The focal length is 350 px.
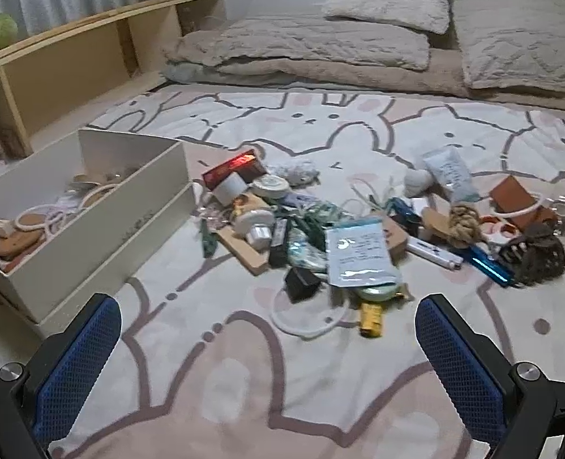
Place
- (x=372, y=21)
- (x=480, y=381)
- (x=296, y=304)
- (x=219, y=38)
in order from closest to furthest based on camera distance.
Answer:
(x=480, y=381) → (x=296, y=304) → (x=372, y=21) → (x=219, y=38)

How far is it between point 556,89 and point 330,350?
0.86 metres

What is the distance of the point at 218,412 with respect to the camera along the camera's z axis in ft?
0.87

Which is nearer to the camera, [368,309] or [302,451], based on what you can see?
[302,451]

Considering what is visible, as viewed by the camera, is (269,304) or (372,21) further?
(372,21)

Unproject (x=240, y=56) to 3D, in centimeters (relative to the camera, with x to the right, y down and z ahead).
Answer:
(-12.2, -50.9, 94.1)

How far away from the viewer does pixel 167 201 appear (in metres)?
0.47

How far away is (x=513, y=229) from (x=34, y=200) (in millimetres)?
736

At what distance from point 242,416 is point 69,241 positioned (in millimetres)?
242

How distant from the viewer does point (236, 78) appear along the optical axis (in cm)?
98.5

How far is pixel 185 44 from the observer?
3.409 ft

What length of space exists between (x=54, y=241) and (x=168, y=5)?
106.9cm

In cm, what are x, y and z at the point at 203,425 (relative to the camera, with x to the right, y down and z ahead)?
(-6.4, 16.6, 25.5)

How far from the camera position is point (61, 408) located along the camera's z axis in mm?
66

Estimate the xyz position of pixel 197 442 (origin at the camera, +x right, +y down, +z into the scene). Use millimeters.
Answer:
(-67, 176, 243)

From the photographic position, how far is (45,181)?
0.50m

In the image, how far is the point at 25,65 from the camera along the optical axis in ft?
2.56

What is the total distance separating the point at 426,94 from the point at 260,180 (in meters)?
0.58

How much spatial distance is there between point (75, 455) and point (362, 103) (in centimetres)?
81.6

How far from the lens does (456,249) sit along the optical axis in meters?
0.38

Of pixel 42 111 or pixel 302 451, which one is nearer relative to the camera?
pixel 302 451

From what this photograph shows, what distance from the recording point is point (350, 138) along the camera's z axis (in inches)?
24.68

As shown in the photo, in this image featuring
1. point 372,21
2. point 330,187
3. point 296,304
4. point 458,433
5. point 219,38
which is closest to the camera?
point 458,433
